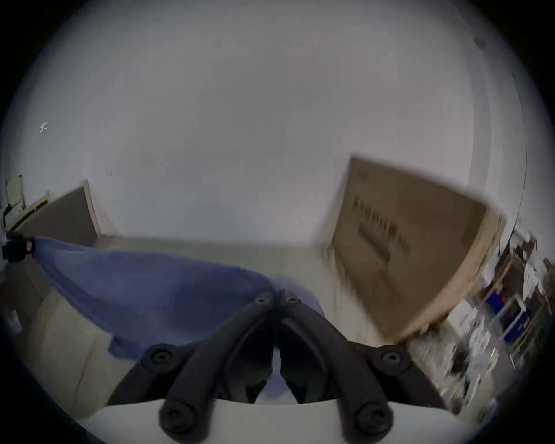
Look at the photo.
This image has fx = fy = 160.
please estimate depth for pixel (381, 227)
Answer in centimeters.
approximately 47.6 centimeters

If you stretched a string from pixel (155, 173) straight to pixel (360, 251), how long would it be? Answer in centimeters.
approximately 94.4 centimeters

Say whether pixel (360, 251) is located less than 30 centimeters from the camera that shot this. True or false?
false

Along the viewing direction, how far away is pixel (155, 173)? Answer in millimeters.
approximately 593 millimeters

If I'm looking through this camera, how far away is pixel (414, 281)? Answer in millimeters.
approximately 308 millimeters

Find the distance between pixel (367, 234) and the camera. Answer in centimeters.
approximately 54.9 centimeters

